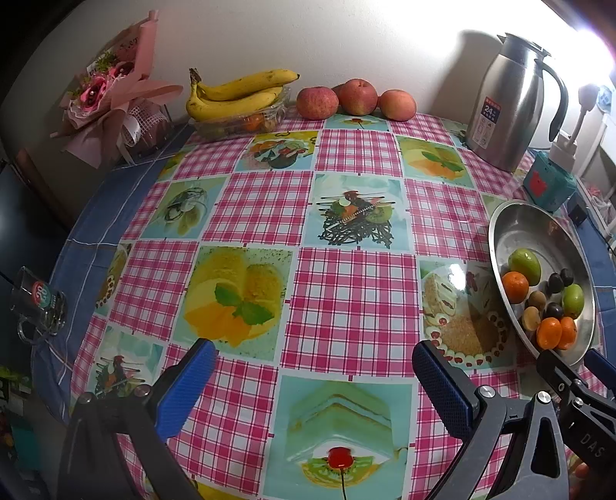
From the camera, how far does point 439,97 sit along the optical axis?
1.161 ft

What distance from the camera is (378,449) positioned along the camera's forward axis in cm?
14.9

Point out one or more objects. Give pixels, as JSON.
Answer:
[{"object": "pink bouquet", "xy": [111, 84]}, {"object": "glass mug", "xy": [39, 303]}, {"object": "steel bowl", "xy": [516, 226]}, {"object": "steel thermos jug", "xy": [508, 103]}]

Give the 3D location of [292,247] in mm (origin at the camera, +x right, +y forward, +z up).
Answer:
(-21, 253, 25)

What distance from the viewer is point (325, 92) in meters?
0.342

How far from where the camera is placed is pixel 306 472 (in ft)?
0.472

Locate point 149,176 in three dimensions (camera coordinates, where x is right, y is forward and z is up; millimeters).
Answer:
(-324, 362, 189)

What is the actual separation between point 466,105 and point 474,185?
266mm

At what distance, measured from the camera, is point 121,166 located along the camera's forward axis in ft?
1.371

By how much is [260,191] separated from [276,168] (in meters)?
0.049

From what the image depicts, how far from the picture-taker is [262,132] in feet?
1.232

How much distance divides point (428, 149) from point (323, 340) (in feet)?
1.133

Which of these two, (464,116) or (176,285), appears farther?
(464,116)

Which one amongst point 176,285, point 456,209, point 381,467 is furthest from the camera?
point 456,209

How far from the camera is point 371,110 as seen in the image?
0.377 metres

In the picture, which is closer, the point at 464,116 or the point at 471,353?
the point at 471,353

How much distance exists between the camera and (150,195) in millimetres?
330

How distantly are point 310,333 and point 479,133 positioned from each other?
1.441ft
